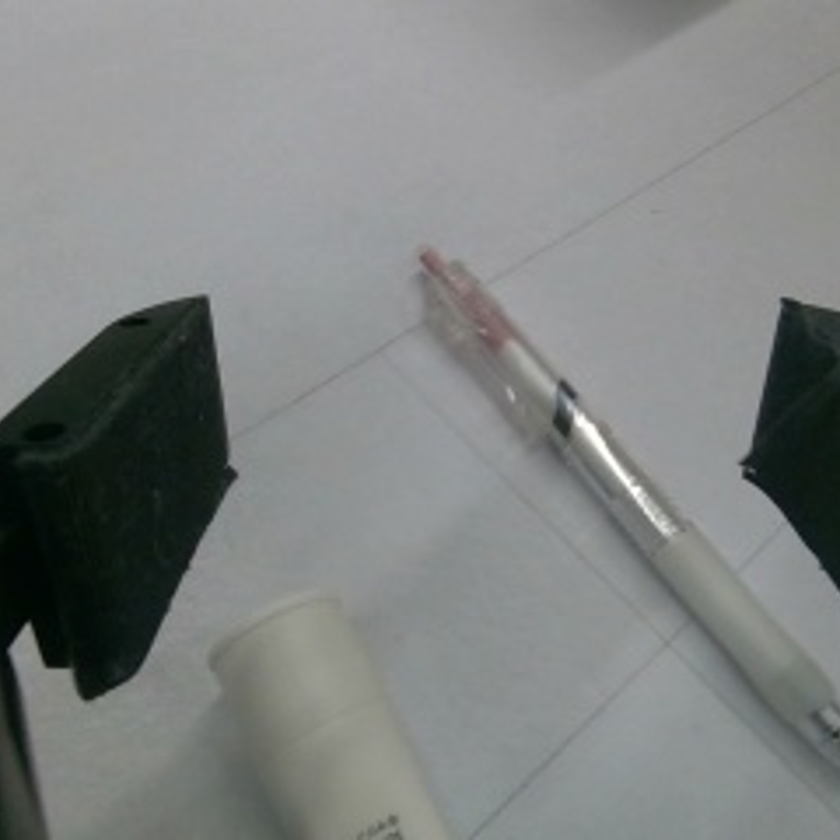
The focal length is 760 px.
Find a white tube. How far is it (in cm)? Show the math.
Pixel: (323, 719)
Endpoints: (257, 774), (389, 710)
Apparent size = sqrt((389 - 257)**2 + (774 - 710)**2) = 147 px
Actual size ~ 2.2 cm
Distance = focal length * actual size / apparent size = 760 * 2.2 / 147 = 11.4 cm
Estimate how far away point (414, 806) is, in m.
0.11
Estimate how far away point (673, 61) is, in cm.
25.9
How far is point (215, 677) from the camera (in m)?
0.14
